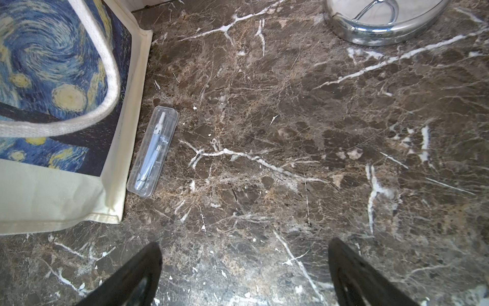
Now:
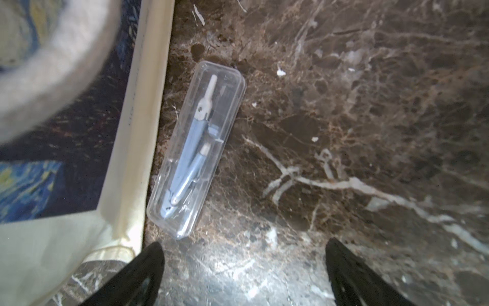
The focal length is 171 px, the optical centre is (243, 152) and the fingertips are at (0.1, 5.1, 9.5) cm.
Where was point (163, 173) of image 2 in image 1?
[136, 165]
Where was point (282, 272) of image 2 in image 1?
[197, 201]
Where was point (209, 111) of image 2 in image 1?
[161, 129]
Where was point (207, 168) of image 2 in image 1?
[160, 157]
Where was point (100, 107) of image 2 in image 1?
[106, 127]
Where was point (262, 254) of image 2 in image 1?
[188, 195]
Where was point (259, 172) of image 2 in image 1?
[186, 155]
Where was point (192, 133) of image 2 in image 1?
[152, 141]
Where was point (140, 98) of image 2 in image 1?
[124, 126]
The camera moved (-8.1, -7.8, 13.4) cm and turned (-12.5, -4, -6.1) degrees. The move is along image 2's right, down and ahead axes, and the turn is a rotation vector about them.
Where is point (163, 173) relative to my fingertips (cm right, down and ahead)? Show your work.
Match in image 1: (136, 165)
Lens distortion: small
Corrected for the turn = (136, 165) rotated by (12.5, 4, 6.1) degrees = (152, 117)
Disparity in y = 117 − 173 = -56 px
Pixels from centre = 117 − 152 = -35 px
Depth = (focal length × move down − pixels from centre × move ahead) / disparity = (171 × (-7.8) − (-35) × 13.4) / (-56) = (-1333.8 − (-469)) / (-56) = -864.8 / (-56) = 15.4 cm
Right of the camera = (x − centre x) × depth / focal length = (163 − 243) × 15.4 / 171 = -7.2 cm
Down from the camera = (y − centre y) × depth / focal length = (173 − 152) × 15.4 / 171 = 1.9 cm
Offset = (right, down, depth) − fingertips = (-7.2, 1.9, 15.4) − (0.1, 5.1, 9.5) = (-7.3, -3.2, 5.9) cm
Would closing now pinch that exact spot? no
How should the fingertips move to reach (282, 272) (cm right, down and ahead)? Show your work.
Match in image 1: (197, 201)
Lens distortion: small
Corrected for the turn = (197, 201) rotated by (12.5, 4, 6.1) degrees = (208, 158)
Disparity in y = 158 − 272 = -114 px
Pixels from centre = 158 − 152 = 6 px
Depth = (focal length × move down − pixels from centre × move ahead) / disparity = (171 × (-7.8) − 6 × 13.4) / (-114) = (-1333.8 − 80.4) / (-114) = -1414.2 / (-114) = 12.4 cm
Right of the camera ≈ 2.8 cm
Down from the camera ≈ 8.1 cm
Offset = (right, down, depth) − fingertips = (2.8, 8.1, 12.4) − (0.1, 5.1, 9.5) = (2.7, 3.0, 2.9) cm
Would closing now pinch that exact spot? no
